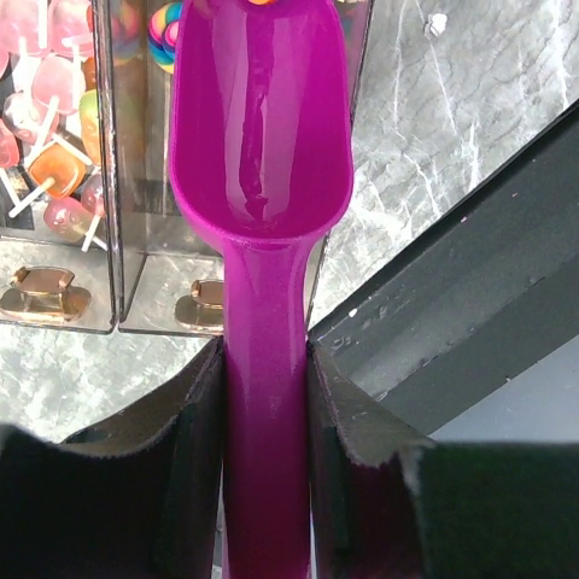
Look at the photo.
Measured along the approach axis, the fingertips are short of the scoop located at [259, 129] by 0.046 metres.
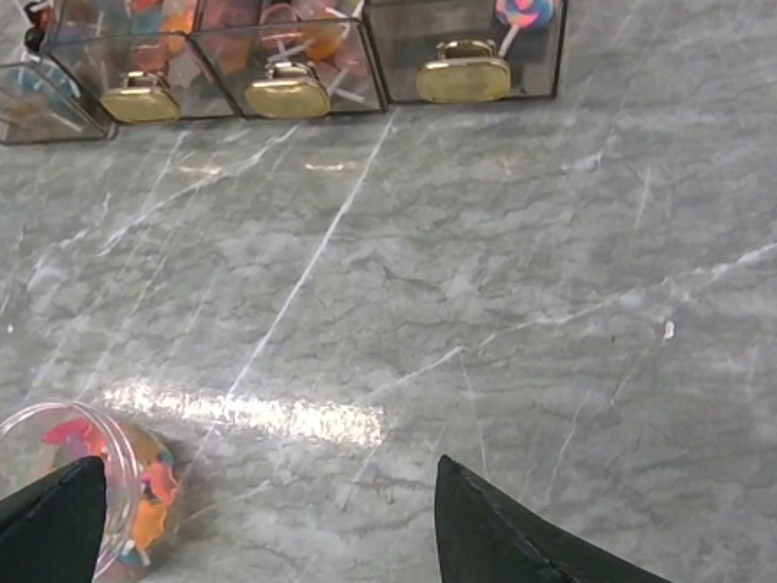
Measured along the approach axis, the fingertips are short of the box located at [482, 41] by 0.216 metres.
